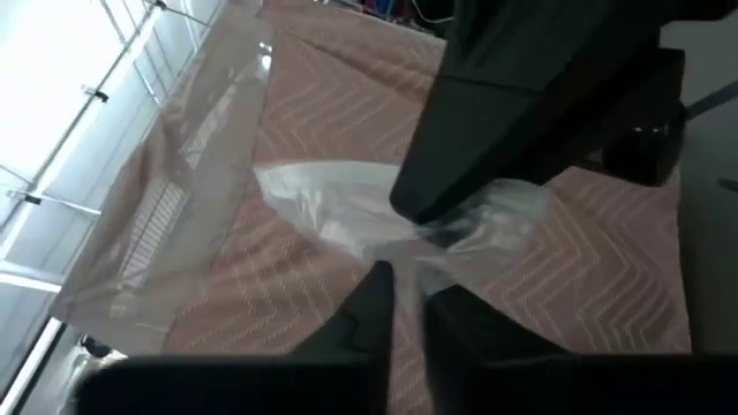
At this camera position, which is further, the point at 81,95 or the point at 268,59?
the point at 81,95

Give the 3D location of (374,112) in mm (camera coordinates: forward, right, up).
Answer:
(1074, 8, 284)

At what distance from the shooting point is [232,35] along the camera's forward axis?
1.110m

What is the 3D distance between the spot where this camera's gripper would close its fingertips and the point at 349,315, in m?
0.039

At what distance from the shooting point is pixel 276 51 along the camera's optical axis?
1098 mm

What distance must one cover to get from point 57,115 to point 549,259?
2.174 m

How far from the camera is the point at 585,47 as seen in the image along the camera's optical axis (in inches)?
2.79

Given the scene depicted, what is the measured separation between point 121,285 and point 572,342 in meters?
1.139

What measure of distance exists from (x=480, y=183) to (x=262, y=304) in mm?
865

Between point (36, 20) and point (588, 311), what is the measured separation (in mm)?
2331

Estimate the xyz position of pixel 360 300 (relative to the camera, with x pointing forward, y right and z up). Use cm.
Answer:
(8.4, -0.2, -2.0)

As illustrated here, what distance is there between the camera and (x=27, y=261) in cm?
171.2

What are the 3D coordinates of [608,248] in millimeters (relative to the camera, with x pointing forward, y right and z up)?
(1097, 703, -111)

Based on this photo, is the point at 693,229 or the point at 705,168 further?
the point at 705,168

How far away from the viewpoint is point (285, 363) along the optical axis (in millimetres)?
35

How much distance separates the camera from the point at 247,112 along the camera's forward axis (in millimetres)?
1025

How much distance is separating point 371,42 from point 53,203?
5.646 feet

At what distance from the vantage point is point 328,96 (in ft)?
3.510

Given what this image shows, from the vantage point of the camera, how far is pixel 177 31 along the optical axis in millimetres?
2100

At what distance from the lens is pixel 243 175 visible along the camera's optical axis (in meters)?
0.970

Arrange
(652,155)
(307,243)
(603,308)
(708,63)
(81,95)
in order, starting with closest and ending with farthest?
(652,155) → (307,243) → (603,308) → (708,63) → (81,95)

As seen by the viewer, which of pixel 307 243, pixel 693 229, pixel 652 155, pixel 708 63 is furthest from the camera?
pixel 708 63

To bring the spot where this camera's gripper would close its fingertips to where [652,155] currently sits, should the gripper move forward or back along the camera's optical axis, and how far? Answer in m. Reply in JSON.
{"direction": "forward", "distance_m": 0.023}

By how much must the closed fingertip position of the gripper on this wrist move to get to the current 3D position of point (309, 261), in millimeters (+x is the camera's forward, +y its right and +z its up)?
(812, -162, -105)

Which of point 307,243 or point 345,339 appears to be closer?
point 345,339

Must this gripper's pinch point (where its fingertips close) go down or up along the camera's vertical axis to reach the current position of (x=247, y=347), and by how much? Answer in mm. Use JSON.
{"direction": "down", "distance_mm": 288}

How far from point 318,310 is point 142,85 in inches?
73.40
